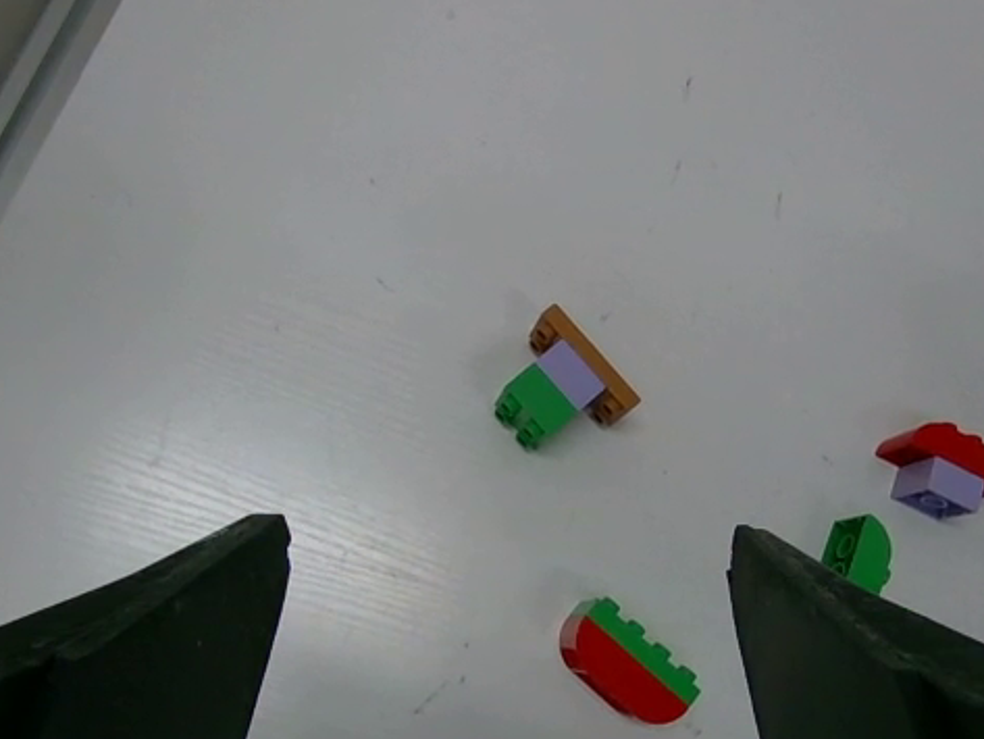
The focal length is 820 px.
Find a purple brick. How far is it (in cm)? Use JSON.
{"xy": [937, 488], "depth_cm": 42.0}
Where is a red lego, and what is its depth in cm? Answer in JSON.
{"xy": [937, 440], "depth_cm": 42.6}
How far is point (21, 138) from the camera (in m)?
0.397
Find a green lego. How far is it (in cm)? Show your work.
Location: (858, 550)
Opposite edges: (830, 529), (889, 565)
Apparent span = √((889 − 830)² + (565 − 529)²) = 69 px
Physical span ≈ 3.7 cm
Depth = focal length × physical span / apparent span = 820 × 3.7 / 69 = 44.0 cm
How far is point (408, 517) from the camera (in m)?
0.389
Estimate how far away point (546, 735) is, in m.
0.381
